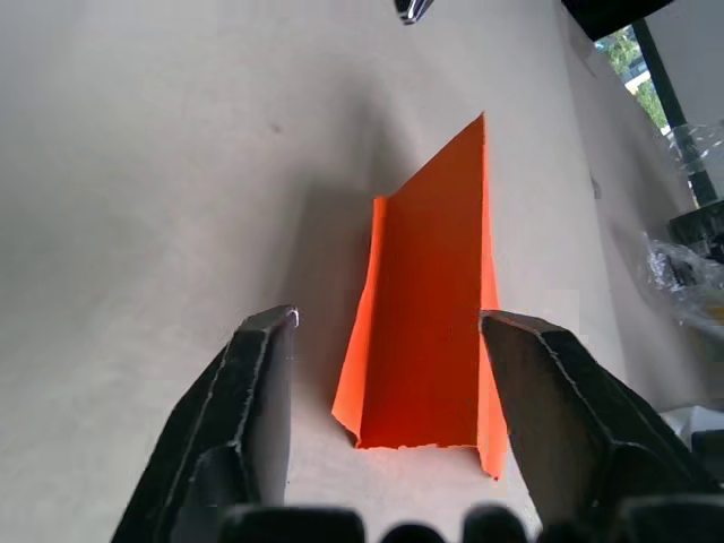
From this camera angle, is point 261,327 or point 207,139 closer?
point 261,327

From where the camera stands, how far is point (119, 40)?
0.138 m

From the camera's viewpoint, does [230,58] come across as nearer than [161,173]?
No

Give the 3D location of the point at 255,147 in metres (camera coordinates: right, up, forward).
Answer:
(-0.039, 0.044, 0.160)

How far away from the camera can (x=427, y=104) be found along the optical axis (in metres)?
0.252

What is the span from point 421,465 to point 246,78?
162 mm

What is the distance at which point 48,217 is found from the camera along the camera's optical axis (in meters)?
0.108

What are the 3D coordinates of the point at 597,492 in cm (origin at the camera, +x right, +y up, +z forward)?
(3.3, -3.1, 6.1)

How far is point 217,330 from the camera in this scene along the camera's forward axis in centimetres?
12.9

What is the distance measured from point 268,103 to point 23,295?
0.358 ft

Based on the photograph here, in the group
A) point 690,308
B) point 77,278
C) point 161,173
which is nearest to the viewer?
point 77,278

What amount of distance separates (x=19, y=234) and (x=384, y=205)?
130 millimetres

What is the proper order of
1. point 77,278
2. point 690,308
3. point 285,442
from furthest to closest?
point 690,308, point 77,278, point 285,442

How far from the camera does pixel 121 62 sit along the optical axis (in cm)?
13.6

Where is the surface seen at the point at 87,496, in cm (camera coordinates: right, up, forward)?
(-6.1, -5.1, 9.8)

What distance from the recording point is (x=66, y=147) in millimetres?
117

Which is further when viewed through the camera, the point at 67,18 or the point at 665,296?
the point at 665,296

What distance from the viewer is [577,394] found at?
0.066 metres

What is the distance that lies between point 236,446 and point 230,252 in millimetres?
89

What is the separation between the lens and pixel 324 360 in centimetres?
15.3

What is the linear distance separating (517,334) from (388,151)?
0.148m

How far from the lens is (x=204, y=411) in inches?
2.51

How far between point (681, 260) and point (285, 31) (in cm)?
38.9
